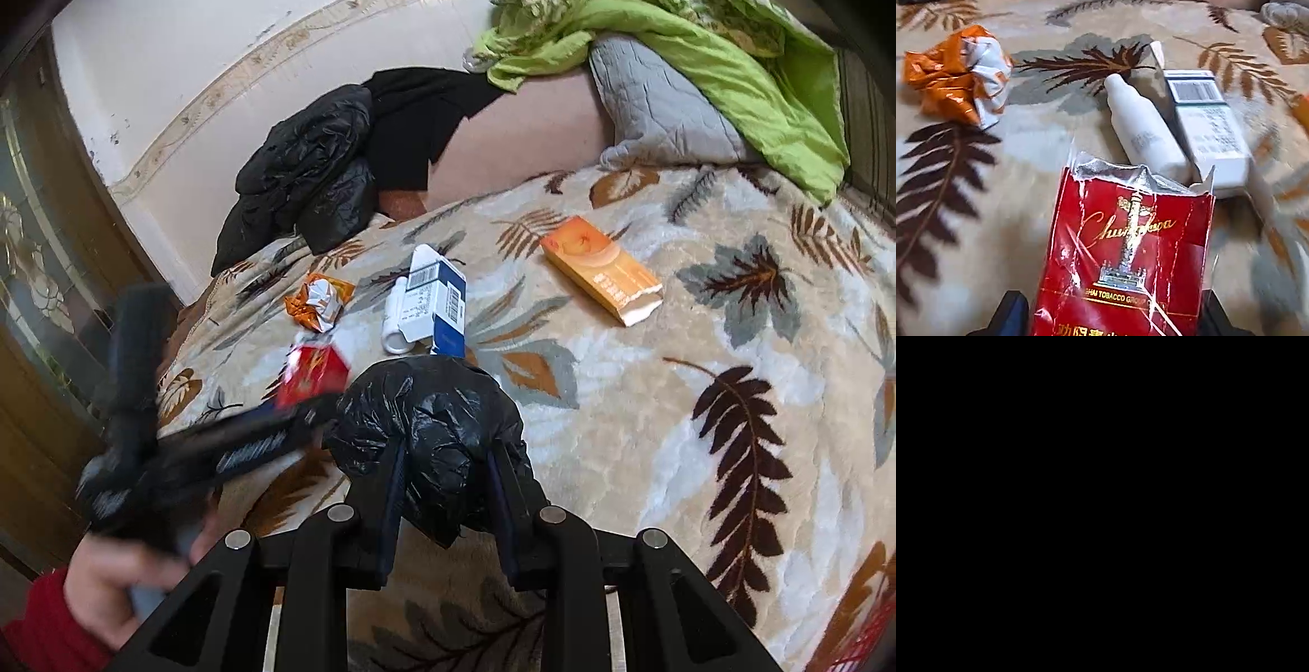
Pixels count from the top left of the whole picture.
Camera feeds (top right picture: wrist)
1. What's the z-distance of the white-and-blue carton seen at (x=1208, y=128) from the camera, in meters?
0.196m.
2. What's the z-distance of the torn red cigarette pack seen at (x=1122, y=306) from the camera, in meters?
0.099m.
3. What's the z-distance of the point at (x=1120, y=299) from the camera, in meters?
0.100m.
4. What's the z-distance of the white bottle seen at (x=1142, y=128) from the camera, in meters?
0.204m.
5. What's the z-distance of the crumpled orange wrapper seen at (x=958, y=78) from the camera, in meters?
0.204m.
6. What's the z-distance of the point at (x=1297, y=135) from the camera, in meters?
0.253m.
